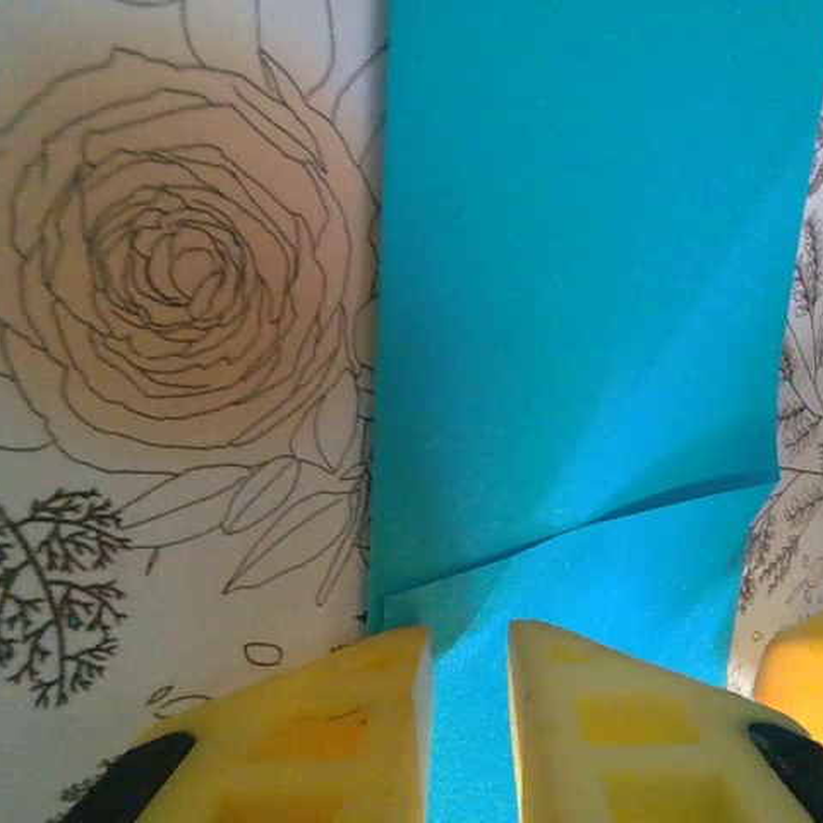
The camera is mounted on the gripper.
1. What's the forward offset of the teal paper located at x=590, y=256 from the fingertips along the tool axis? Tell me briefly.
Looks like 1.2 inches.
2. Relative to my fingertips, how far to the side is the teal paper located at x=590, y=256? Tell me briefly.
Close to 0.7 inches to the right.
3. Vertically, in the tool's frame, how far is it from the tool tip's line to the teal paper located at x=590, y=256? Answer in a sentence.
I'd say 1.9 inches up.
